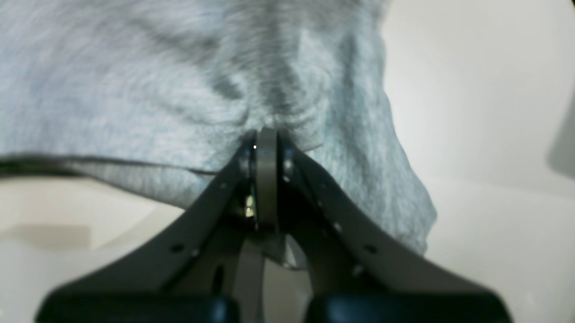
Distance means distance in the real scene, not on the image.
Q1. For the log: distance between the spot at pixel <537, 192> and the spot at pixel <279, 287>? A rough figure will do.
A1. 0.16m.

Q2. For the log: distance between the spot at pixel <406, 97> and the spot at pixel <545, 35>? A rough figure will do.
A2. 0.11m.

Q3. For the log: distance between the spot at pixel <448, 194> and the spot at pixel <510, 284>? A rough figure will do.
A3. 0.06m.

